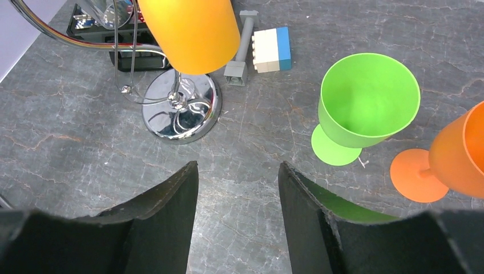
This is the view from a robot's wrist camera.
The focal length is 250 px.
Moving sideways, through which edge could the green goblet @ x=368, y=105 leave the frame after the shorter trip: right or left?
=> right
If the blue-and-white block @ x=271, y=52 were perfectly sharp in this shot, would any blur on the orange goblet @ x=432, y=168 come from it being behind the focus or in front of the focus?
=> in front of the focus
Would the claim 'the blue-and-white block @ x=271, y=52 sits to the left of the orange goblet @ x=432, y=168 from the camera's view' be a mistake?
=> no
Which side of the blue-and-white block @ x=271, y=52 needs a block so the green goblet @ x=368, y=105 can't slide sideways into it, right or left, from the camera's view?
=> right
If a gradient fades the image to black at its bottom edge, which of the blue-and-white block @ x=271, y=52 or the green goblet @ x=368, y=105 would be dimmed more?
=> the green goblet
